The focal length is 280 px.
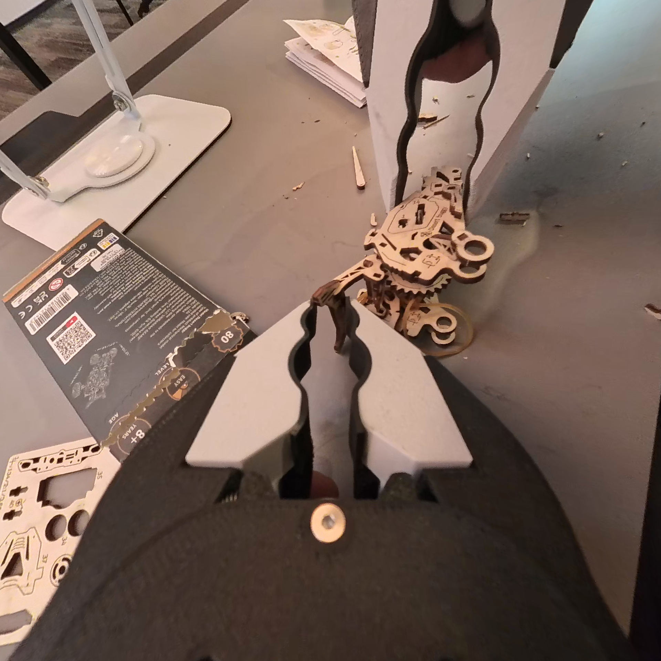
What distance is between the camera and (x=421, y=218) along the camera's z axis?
146 mm

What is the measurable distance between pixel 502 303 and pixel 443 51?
142 millimetres

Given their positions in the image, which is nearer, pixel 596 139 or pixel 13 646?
pixel 13 646

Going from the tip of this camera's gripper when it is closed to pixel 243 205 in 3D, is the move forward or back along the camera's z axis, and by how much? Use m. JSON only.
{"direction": "forward", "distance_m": 0.093}

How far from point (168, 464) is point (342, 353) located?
12.2cm

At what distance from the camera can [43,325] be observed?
7.33 inches

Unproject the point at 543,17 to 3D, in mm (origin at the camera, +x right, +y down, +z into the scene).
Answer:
(80, -118, 104)

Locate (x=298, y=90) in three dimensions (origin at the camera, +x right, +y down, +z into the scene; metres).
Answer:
(-0.035, -0.269, 0.310)

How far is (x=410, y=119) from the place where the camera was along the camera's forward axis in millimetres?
137

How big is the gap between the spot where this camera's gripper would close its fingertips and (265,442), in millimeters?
96

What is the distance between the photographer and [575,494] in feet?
0.42

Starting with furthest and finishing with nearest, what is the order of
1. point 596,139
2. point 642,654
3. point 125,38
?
point 125,38 > point 596,139 > point 642,654

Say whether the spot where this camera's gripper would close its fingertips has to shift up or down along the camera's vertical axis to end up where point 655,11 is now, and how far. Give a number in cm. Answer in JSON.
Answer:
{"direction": "up", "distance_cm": 29.8}

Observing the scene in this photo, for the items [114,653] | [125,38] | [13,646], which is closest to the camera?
[114,653]

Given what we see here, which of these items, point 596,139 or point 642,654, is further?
point 596,139

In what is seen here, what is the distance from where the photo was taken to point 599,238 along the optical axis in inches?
7.13

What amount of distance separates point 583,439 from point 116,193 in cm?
40.7

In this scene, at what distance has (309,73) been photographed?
0.32 m

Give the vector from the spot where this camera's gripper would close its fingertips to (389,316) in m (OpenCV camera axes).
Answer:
(0.034, 0.007, 0.007)

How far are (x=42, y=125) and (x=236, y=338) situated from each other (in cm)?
47.5

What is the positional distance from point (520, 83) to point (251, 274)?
0.18 metres

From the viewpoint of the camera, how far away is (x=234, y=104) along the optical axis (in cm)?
31.8

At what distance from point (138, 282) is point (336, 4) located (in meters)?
0.49

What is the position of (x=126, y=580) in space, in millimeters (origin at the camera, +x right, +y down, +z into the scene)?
(-31, 39, 43)

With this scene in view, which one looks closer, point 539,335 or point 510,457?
point 510,457

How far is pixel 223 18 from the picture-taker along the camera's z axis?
427 millimetres

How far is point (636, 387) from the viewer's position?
14.3cm
